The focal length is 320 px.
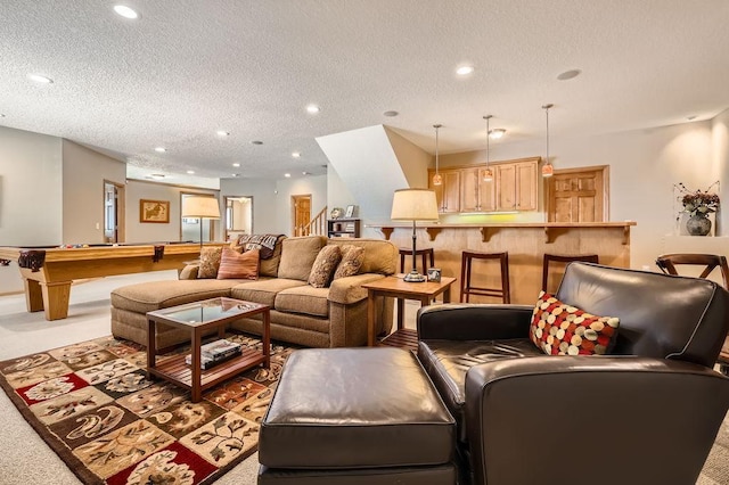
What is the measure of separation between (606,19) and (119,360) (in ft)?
14.3

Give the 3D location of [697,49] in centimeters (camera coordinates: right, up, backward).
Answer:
(281, 163, -271)

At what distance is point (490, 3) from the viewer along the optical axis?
217cm

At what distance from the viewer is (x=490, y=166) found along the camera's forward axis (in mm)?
5844

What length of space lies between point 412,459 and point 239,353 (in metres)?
1.61

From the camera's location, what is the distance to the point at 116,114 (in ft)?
13.8

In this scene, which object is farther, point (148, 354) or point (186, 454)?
point (148, 354)

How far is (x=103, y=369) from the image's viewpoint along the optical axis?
222cm

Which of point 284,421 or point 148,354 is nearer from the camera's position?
point 284,421

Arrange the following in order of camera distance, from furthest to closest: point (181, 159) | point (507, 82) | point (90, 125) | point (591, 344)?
point (181, 159) → point (90, 125) → point (507, 82) → point (591, 344)

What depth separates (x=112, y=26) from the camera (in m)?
2.40

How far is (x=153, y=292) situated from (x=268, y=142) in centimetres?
370

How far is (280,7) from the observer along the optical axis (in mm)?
2215

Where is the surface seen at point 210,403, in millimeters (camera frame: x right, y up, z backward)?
(-867, -905, -1807)

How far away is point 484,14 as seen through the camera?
7.45ft

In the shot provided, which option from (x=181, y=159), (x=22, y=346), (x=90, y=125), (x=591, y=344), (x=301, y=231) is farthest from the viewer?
(x=301, y=231)

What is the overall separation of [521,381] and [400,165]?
15.1ft

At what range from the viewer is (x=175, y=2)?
2.16 m

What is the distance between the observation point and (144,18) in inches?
91.1

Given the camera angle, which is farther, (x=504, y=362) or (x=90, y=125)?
(x=90, y=125)

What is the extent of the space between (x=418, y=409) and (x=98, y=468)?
4.43 ft

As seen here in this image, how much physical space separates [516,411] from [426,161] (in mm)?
5746

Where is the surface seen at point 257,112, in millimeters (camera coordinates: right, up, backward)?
(-1376, 1685, -4156)
